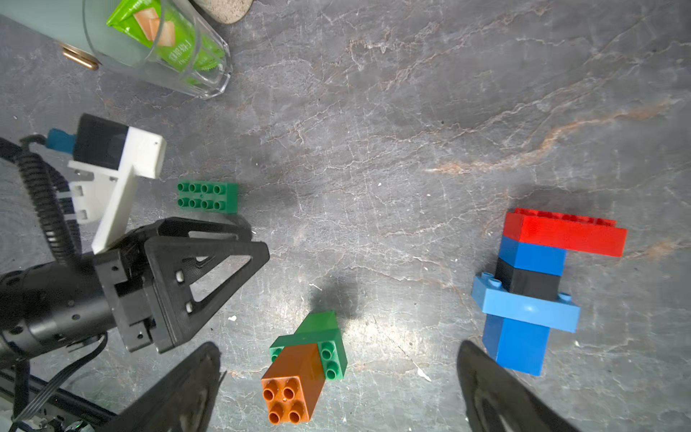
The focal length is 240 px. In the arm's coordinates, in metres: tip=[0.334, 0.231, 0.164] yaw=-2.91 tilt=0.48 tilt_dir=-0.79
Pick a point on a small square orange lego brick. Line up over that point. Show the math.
Small square orange lego brick: at (293, 380)
Going straight down, the gripper lands at: (379, 259)
Error right in the image ≈ -0.050 m
Error up in the image ≈ -0.062 m
Image right, in the arm's axes = (cos(yaw), sin(yaw)) = (cos(-2.91), sin(-2.91)) = (-0.973, -0.230)
Image up, in the arm's axes = (-sin(yaw), cos(yaw)) = (0.230, -0.973)
Move = error right * image right + error up * image up = -0.050 * (-0.973, -0.230) + (-0.062) * (0.230, -0.973) = (0.034, 0.072) m
New position = tip + move = (0.334, 0.231) + (0.034, 0.072) = (0.368, 0.303) m
Length of the move = sqrt(0.034^2 + 0.072^2) = 0.080 m
Already lined up (within 0.02 m)? 0.080 >= 0.02, so no
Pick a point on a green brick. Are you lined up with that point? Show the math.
Green brick: at (212, 197)
Going straight down, the gripper lands at: (379, 259)
Error right in the image ≈ -0.181 m
Error up in the image ≈ 0.058 m
Image right, in the arm's axes = (cos(yaw), sin(yaw)) = (cos(-2.91), sin(-2.91)) = (-0.973, -0.230)
Image up, in the arm's axes = (-sin(yaw), cos(yaw)) = (0.230, -0.973)
Move = error right * image right + error up * image up = -0.181 * (-0.973, -0.230) + 0.058 * (0.230, -0.973) = (0.189, -0.015) m
New position = tip + move = (0.334, 0.231) + (0.189, -0.015) = (0.523, 0.216) m
Length of the move = sqrt(0.189^2 + (-0.015)^2) = 0.190 m
Lined up (within 0.02 m)? 0.190 >= 0.02, so no
